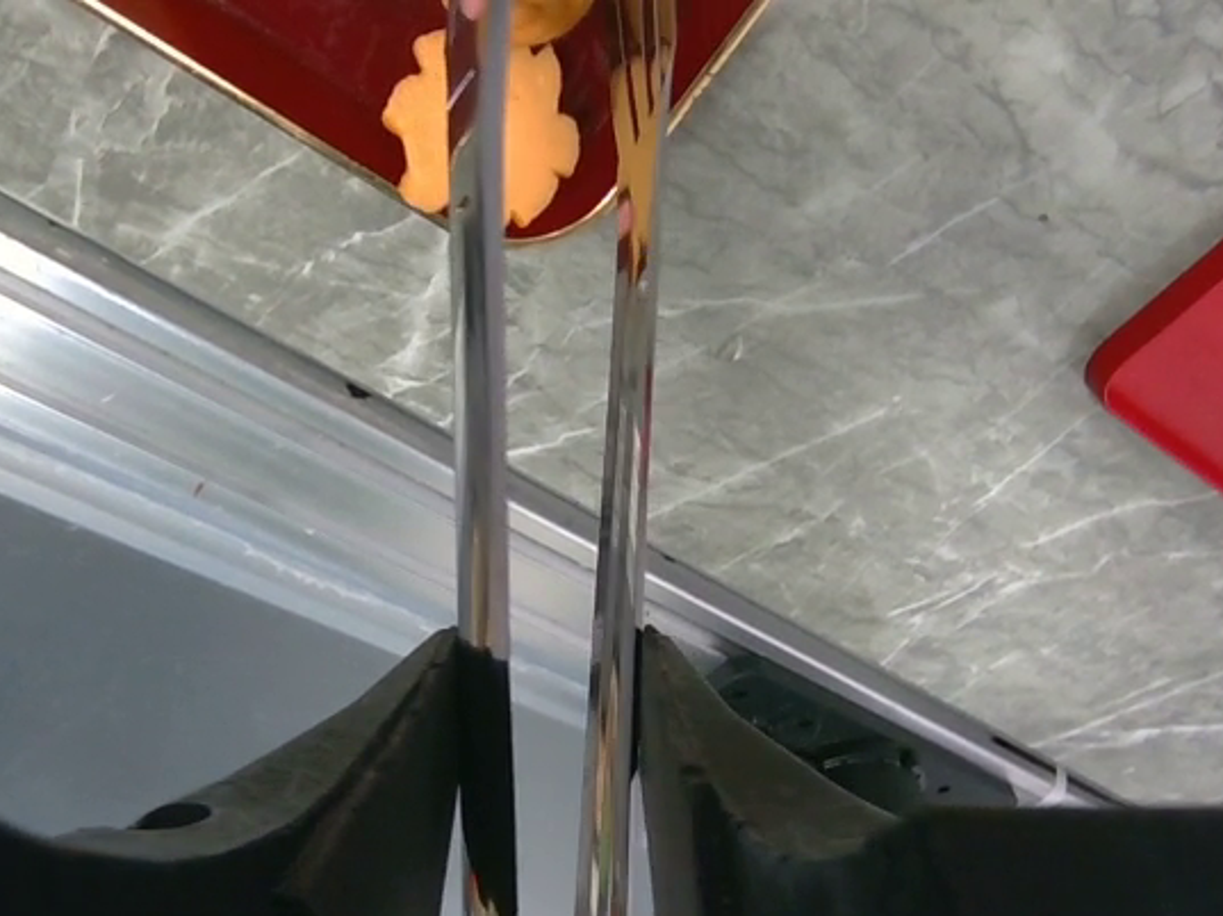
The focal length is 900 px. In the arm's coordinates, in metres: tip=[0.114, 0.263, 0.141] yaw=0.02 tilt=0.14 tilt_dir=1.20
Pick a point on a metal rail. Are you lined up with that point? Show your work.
Metal rail: pixel (178, 388)
Where the gripper would land: (541, 284)
Offset right in the image ≈ -0.107 m
Offset up in the image ≈ -0.029 m
Image right, in the arm's axes = (cos(yaw), sin(yaw)) = (cos(0.02), sin(0.02)) = (1.000, 0.020)
Image up, in the arm's axes = (-sin(yaw), cos(yaw)) = (-0.020, 1.000)
Move = offset right * image right + offset up * image up = -0.107 * (1.000, 0.020) + (-0.029) * (-0.020, 1.000) = (-0.106, -0.031) m
Target = tip + move = (0.114, 0.263) + (-0.106, -0.031) = (0.008, 0.232) m
Distance to move = sqrt((-0.106)^2 + (-0.031)^2) = 0.110 m
Lined up (within 0.02 m)? 0.110 >= 0.02, so no
